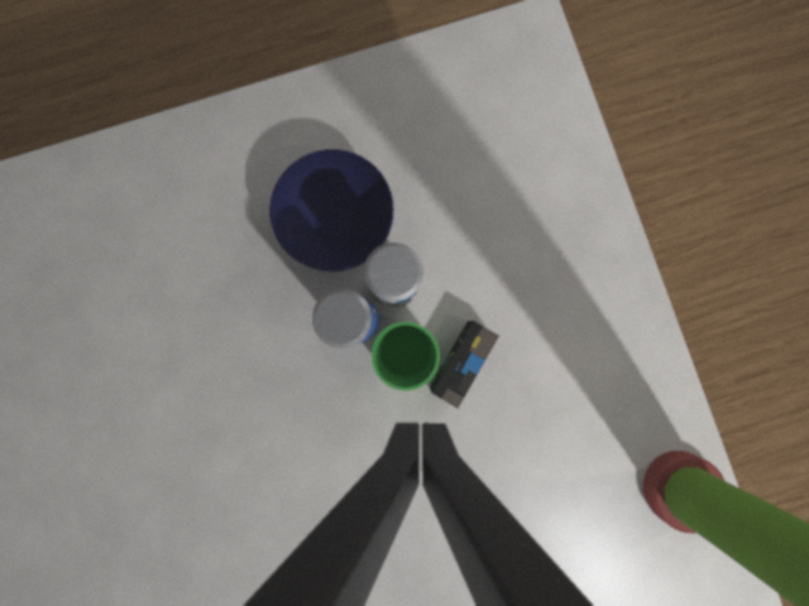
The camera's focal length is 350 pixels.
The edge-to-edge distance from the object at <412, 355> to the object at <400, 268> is 1.9cm.
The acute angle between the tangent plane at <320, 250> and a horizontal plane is 41 degrees.
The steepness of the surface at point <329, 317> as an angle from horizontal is 0 degrees.
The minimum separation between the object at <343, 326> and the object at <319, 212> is 2.9cm.
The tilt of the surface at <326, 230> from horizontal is 0 degrees.
